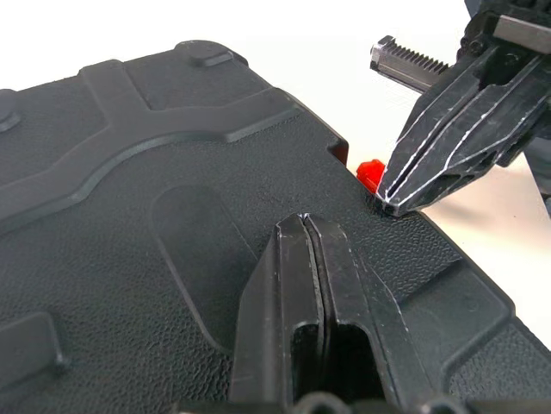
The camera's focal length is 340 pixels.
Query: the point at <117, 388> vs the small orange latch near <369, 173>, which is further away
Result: The small orange latch near <369, 173>.
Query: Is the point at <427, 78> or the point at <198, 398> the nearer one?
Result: The point at <198, 398>.
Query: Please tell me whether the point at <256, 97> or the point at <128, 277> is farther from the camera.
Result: The point at <256, 97>.
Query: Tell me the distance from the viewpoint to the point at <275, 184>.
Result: 0.115 m.
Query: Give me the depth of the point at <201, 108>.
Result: 0.136 m.
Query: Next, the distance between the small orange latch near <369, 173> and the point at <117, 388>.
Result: 0.106 m.
